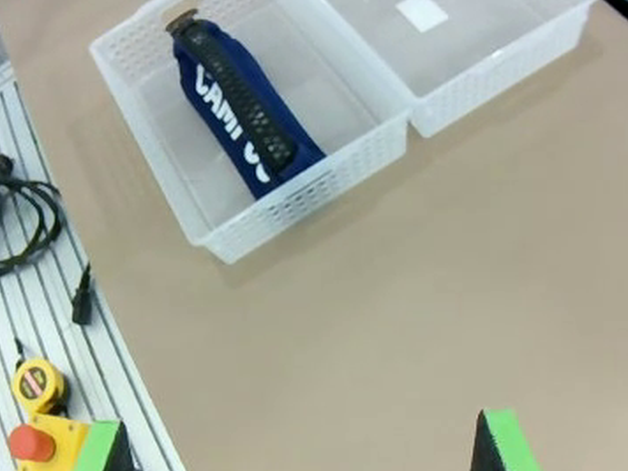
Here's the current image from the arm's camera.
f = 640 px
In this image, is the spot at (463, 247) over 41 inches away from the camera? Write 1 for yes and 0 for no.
0
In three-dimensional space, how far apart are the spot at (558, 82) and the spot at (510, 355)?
10.7 inches
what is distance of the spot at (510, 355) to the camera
19.0 inches
